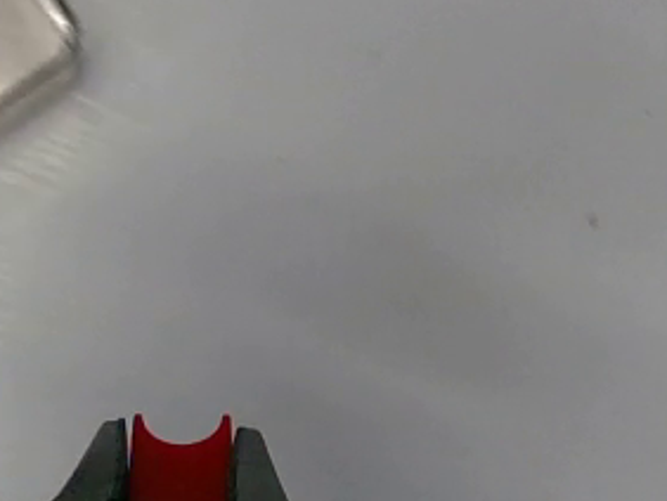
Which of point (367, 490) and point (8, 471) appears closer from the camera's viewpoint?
point (8, 471)

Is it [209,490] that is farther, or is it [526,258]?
[526,258]

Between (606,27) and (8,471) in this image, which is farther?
(606,27)

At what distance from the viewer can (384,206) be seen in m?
0.300

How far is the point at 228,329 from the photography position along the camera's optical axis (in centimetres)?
29.1

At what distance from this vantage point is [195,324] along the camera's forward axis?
0.288 m

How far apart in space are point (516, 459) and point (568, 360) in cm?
3.8

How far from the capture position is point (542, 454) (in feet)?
1.047

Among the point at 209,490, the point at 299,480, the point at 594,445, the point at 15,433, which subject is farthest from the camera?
the point at 594,445

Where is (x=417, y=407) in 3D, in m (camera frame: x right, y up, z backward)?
(0.027, -0.052, -0.308)

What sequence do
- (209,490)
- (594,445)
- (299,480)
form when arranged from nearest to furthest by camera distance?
(209,490)
(299,480)
(594,445)

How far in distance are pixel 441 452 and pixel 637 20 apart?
0.153m

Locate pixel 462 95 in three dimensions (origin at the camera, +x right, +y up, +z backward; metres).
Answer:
(0.040, 0.048, -0.303)

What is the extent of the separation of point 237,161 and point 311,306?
0.051m

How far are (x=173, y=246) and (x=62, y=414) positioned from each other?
6.3 centimetres

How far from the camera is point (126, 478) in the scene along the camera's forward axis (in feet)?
0.382

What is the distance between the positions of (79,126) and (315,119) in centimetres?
7.3

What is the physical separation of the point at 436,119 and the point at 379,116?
1.8 cm

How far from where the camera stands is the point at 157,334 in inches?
11.25

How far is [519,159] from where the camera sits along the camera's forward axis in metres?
0.309

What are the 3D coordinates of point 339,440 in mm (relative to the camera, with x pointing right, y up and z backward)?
(2, -63, -302)

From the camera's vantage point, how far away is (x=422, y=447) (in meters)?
0.309

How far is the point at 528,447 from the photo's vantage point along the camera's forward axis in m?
0.318
